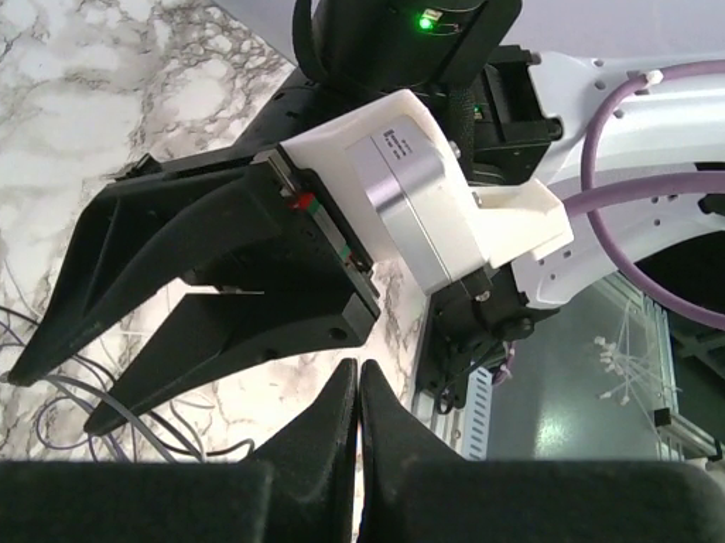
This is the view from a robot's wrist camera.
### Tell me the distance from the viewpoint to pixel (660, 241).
It's roughly 43.6 centimetres from the lens.

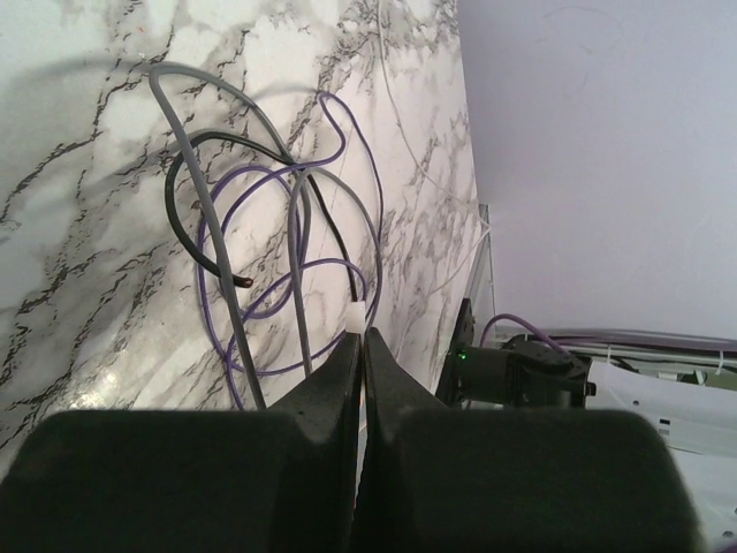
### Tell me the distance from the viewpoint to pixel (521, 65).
It's roughly 59.1 centimetres from the lens.

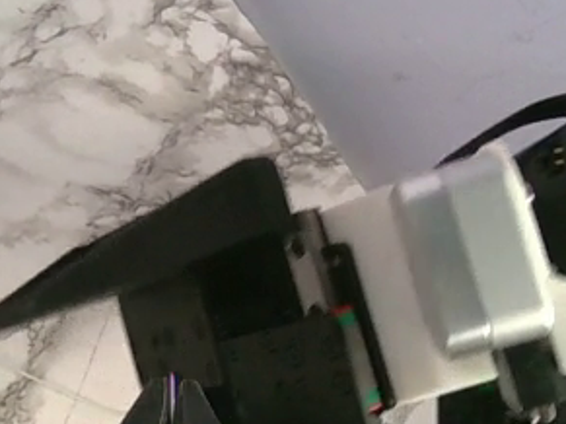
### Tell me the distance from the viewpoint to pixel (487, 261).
It's roughly 17.2 centimetres from the lens.

